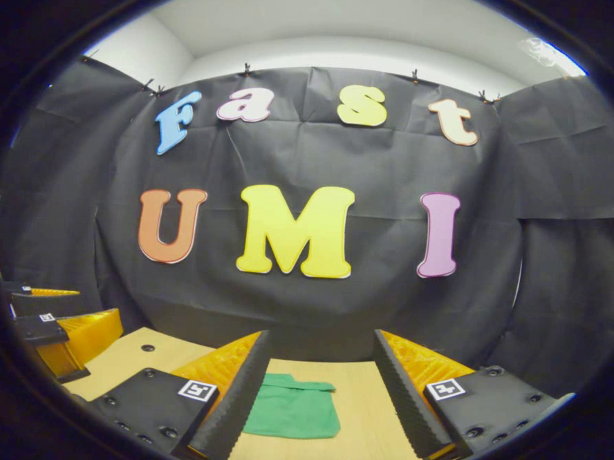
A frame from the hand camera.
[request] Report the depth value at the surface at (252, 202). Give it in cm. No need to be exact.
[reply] ~69 centimetres
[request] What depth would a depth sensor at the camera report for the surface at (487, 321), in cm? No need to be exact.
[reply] ~56 centimetres
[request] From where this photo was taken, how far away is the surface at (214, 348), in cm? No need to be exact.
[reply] ~64 centimetres
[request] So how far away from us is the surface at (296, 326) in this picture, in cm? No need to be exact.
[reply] ~63 centimetres
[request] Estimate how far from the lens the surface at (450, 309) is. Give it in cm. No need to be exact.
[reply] ~59 centimetres
